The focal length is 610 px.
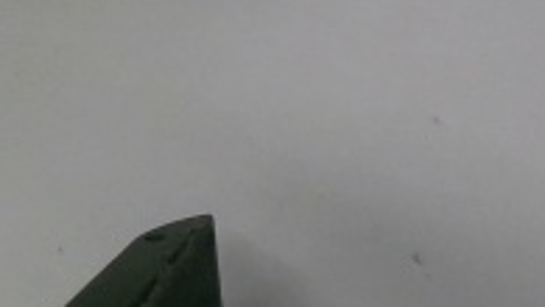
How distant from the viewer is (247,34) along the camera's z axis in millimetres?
149

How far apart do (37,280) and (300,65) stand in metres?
0.069

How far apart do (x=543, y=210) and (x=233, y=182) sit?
6.2 centimetres

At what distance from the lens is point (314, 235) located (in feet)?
0.379

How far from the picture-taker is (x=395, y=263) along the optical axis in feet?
0.361

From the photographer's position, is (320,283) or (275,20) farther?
(275,20)

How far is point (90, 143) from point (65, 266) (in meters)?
0.029

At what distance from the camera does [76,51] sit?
0.500 feet

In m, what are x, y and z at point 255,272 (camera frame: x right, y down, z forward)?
(-0.003, 0.020, 0.104)

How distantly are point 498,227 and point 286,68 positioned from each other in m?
0.060

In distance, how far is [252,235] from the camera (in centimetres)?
11.7

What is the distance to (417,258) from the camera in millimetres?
110

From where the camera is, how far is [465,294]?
0.105m

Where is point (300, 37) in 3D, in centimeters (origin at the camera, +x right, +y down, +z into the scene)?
(0.7, -2.7, 14.7)

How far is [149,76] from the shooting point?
14.4 centimetres

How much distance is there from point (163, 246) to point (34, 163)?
5.6 centimetres

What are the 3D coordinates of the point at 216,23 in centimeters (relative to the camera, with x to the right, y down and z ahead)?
(-1.2, -3.1, 15.3)

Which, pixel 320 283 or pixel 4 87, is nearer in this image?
pixel 320 283

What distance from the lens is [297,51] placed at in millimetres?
144

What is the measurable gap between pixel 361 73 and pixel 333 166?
2.6 centimetres
